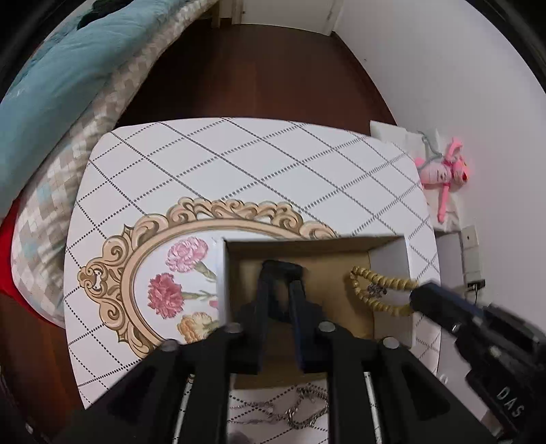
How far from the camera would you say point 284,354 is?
0.20m

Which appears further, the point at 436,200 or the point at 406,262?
the point at 436,200

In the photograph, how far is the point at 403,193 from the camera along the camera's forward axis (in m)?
0.29

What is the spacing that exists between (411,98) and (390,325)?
3.576 feet

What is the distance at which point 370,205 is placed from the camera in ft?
0.89

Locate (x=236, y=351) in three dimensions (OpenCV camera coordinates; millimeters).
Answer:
(-16, 49, 75)

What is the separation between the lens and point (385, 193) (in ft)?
0.92

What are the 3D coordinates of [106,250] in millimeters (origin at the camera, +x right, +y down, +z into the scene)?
(-207, 23, 194)

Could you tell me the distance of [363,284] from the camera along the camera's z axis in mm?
230

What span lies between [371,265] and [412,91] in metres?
1.05

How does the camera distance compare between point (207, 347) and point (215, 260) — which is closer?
point (207, 347)

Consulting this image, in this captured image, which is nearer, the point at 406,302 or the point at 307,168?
the point at 406,302

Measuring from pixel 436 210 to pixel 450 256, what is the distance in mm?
210

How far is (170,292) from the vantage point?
199 millimetres

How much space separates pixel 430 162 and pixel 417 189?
18.64 inches

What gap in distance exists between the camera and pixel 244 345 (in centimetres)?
7.9

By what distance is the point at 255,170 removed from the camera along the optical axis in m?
0.25

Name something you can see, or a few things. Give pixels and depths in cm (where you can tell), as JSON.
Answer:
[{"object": "bracelet", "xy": [374, 301]}, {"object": "open cardboard box", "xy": [389, 263], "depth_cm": 20.5}]
